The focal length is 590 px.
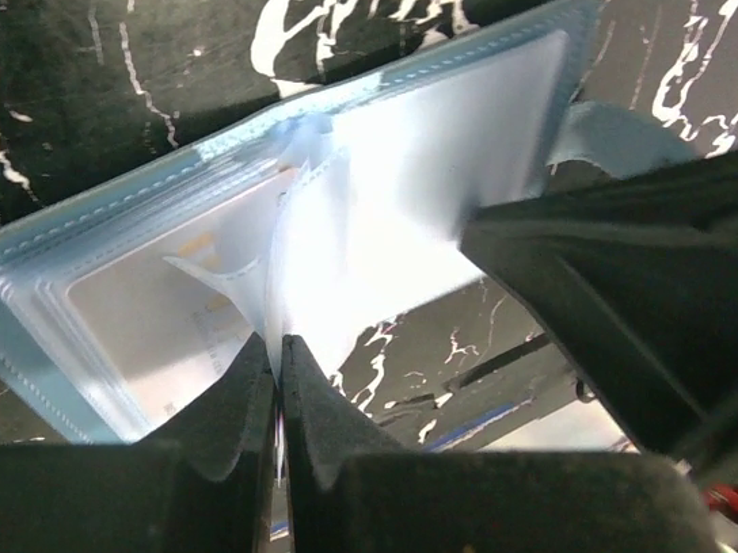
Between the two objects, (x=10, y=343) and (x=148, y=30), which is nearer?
(x=148, y=30)

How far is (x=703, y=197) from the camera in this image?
0.404 ft

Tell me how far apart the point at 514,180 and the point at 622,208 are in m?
0.049

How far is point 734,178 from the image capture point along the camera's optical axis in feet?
0.400

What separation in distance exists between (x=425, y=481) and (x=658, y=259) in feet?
0.390

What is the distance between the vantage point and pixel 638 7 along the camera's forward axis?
165 mm

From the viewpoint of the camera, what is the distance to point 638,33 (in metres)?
0.174

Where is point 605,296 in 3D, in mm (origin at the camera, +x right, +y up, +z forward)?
(56, -5, 150)

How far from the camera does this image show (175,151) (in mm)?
115

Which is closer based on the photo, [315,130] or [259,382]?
[259,382]

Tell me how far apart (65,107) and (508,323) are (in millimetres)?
229

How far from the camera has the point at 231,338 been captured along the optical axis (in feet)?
0.506

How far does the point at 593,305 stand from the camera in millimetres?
156

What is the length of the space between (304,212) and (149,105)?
1.78 inches

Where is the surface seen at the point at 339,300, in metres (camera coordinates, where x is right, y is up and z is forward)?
(-0.009, -0.007, 0.174)

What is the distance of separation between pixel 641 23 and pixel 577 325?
0.280 ft

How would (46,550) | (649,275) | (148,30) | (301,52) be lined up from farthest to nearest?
(649,275) > (301,52) > (148,30) > (46,550)

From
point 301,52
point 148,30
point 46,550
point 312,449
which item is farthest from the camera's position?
point 301,52

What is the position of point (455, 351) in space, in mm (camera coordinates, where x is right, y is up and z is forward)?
(39, -35, 280)

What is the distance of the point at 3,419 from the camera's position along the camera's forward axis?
0.473 feet

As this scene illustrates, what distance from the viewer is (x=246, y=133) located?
0.120 meters

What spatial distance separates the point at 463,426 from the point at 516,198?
0.226 m
